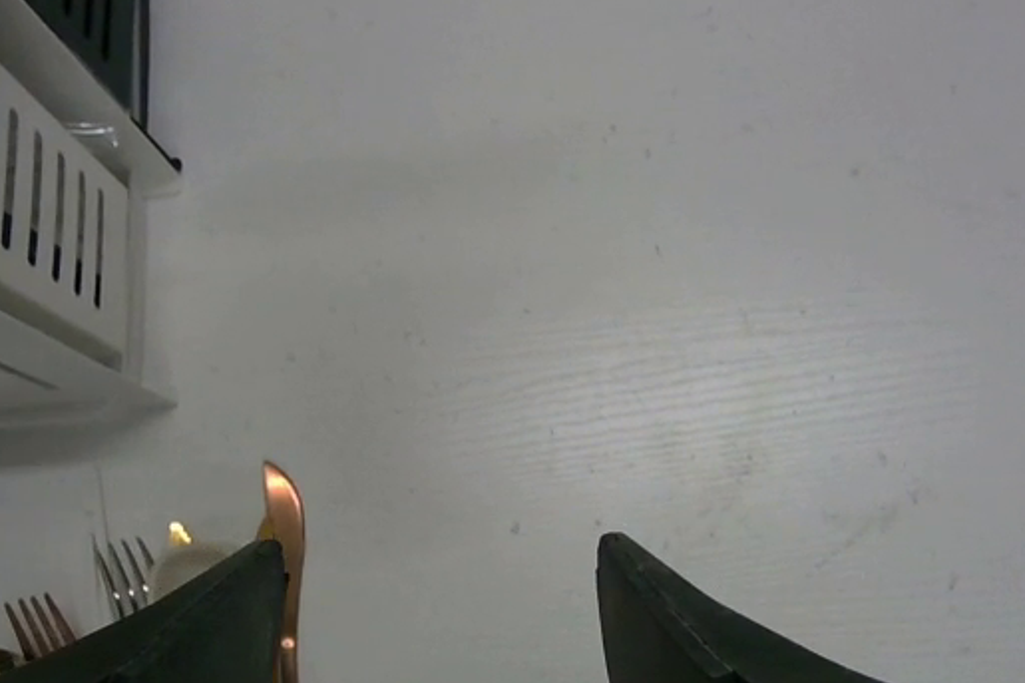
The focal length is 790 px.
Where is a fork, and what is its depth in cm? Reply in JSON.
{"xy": [50, 630], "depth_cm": 32.8}
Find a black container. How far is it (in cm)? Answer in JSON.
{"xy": [94, 8], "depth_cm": 31.0}
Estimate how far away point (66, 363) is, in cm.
27.8
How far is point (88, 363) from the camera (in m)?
0.279
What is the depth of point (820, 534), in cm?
30.1
